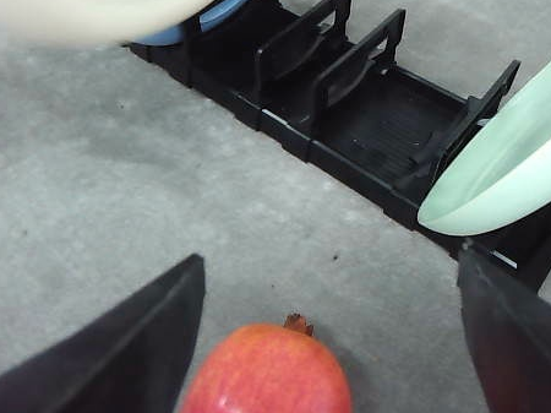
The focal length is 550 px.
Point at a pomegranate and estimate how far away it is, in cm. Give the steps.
Pixel: (266, 385)
Edges: (196, 373), (344, 373)
Size in the image = 344 - 196 = 148 px
Real size ≈ 6.8 cm
Depth = focal length × real size / size in the image = 550 × 6.8 / 148 = 25.3 cm
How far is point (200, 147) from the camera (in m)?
0.413
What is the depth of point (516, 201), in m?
0.241
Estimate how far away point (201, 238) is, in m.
0.363
